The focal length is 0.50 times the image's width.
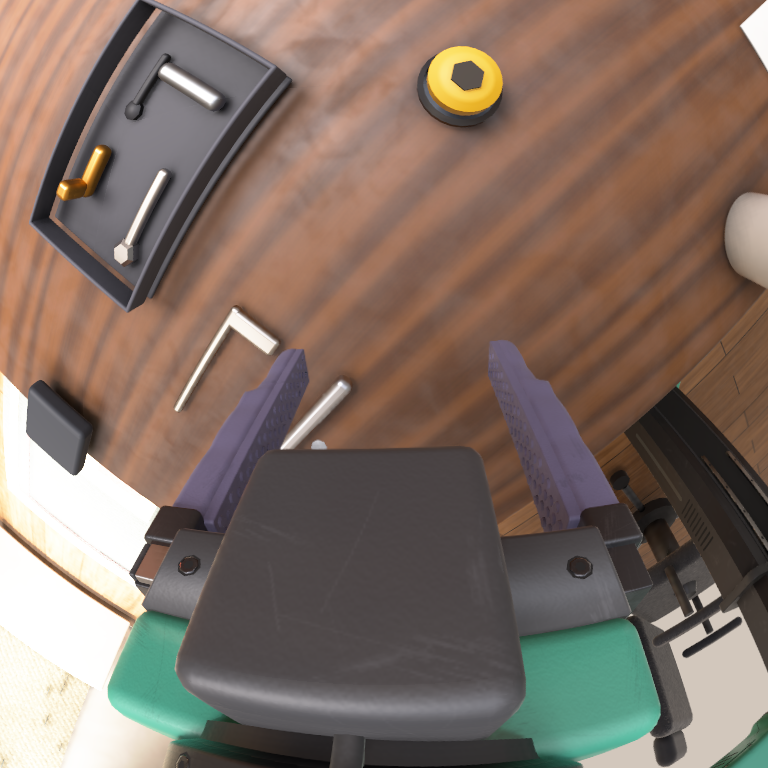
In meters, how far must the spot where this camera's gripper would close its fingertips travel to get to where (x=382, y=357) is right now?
0.152

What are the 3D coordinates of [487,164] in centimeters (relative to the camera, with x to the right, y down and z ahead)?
(7.5, -15.8, 23.8)

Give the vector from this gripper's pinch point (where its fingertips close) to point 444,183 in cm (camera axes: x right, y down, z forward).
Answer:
(3.8, -13.4, 8.0)

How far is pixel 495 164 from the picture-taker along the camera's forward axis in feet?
0.780

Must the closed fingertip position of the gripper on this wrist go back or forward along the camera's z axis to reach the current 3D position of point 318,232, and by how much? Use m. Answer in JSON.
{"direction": "forward", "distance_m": 0.102}

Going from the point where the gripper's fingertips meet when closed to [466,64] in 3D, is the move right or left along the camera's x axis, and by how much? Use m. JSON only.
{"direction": "right", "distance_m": 0.045}

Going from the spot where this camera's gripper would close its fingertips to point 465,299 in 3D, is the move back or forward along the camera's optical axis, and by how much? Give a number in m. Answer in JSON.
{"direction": "forward", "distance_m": 0.123}

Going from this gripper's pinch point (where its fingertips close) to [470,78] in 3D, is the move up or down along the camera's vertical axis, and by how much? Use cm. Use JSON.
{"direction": "up", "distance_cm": 17.6}

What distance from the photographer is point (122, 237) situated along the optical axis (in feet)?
0.868

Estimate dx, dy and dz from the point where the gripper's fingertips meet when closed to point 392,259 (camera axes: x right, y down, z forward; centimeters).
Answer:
(0.1, -8.4, 11.0)

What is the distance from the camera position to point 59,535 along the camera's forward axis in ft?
6.348

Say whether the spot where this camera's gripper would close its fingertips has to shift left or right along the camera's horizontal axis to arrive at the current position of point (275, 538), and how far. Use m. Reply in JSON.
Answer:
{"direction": "left", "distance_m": 0.017}

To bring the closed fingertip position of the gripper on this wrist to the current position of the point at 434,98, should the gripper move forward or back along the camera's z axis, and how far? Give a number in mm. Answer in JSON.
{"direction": "forward", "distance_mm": 30}

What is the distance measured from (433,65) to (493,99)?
4.4cm

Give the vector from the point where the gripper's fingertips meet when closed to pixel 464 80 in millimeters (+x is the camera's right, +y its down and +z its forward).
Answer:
(43, -175, 10)

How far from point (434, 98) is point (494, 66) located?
4.6 centimetres

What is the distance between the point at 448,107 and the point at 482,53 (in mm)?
46

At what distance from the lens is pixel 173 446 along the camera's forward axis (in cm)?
38.4

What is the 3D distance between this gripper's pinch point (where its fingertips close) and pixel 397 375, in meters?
0.159

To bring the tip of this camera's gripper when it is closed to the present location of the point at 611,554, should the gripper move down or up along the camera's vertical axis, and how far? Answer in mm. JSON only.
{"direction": "down", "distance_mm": 45}
